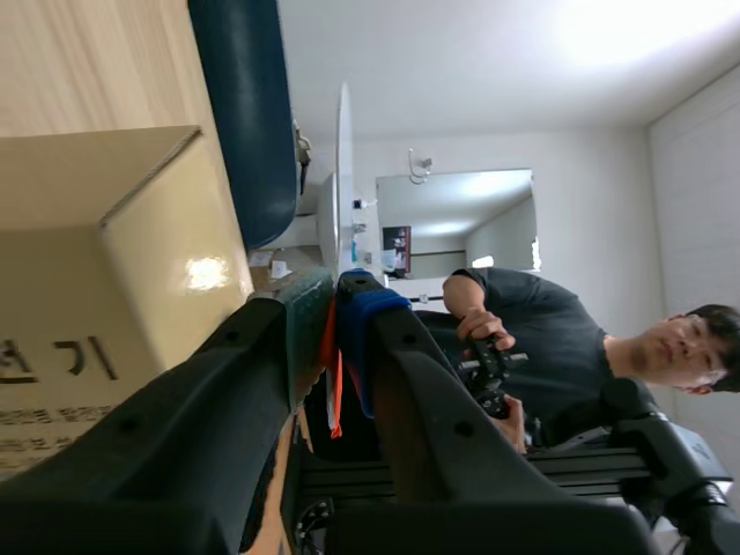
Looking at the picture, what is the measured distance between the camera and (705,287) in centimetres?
216.6

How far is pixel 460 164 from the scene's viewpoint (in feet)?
8.477

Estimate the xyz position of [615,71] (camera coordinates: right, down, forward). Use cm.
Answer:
(104.3, -89.0, 195.3)

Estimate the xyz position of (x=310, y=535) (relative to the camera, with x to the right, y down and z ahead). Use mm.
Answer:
(-119, 469, 807)

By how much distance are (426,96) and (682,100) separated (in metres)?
1.308

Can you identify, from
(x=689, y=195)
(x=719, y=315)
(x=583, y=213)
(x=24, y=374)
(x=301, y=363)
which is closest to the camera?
(x=301, y=363)

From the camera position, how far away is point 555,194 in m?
2.550

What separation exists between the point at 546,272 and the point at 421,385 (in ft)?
8.619

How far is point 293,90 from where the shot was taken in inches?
79.35

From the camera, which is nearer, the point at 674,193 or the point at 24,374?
the point at 24,374

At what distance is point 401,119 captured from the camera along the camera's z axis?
2366 mm

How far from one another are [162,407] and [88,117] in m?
0.288

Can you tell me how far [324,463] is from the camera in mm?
826

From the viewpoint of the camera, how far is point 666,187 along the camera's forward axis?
2400 millimetres

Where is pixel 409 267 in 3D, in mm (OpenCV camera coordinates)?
(203, -44, 2792)

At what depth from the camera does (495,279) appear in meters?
1.050

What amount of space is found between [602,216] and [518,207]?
463 millimetres

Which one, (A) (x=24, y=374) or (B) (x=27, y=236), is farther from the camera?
(A) (x=24, y=374)

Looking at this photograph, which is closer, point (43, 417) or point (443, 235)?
point (43, 417)

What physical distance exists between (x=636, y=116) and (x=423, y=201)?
1.235 meters

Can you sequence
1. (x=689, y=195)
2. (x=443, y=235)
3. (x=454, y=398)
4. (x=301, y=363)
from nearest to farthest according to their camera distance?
(x=454, y=398)
(x=301, y=363)
(x=689, y=195)
(x=443, y=235)

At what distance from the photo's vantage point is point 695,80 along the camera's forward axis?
205.4cm

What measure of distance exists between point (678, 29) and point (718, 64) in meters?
0.422
